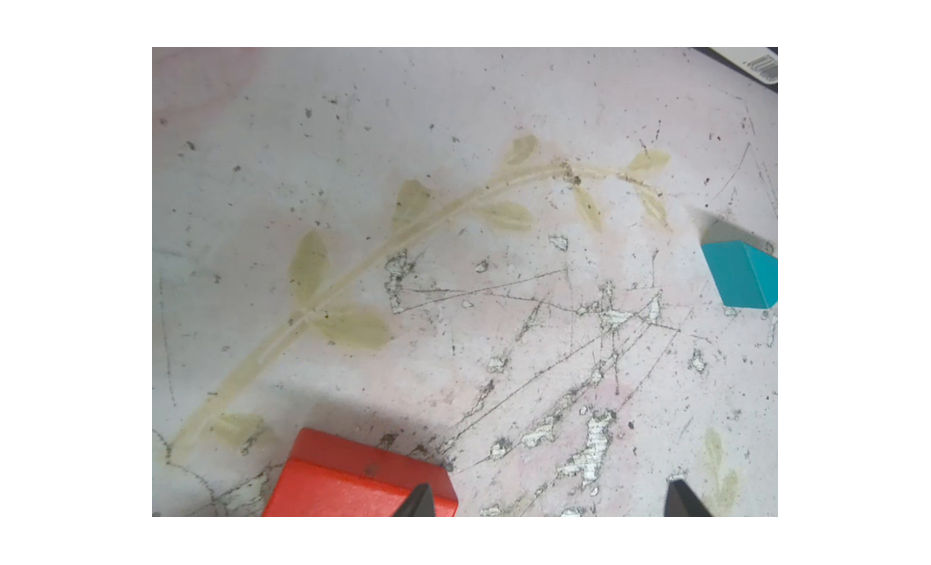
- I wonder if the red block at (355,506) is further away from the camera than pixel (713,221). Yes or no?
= No.
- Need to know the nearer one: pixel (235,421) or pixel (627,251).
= pixel (235,421)
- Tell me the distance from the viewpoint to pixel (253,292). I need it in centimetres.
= 16.5
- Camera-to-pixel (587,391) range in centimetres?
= 19.4
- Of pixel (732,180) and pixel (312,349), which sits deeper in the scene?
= pixel (732,180)
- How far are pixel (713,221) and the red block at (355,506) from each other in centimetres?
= 22.1
